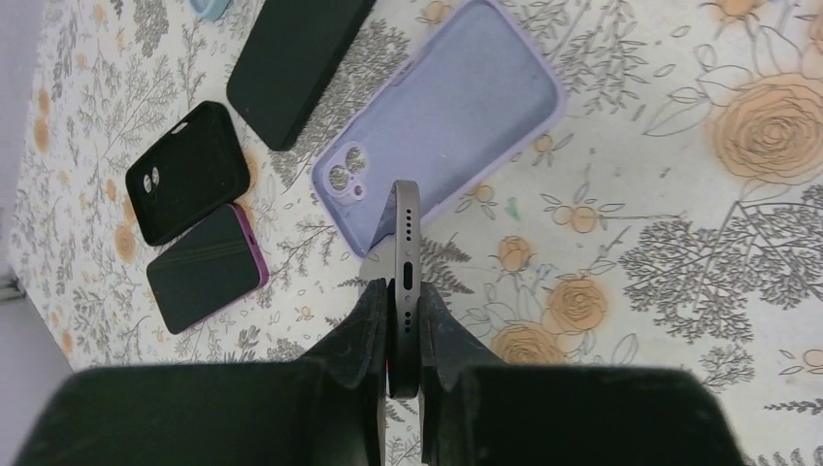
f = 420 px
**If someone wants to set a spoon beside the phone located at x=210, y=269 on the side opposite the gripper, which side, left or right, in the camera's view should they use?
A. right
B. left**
B.

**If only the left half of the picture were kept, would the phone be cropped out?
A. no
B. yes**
A.

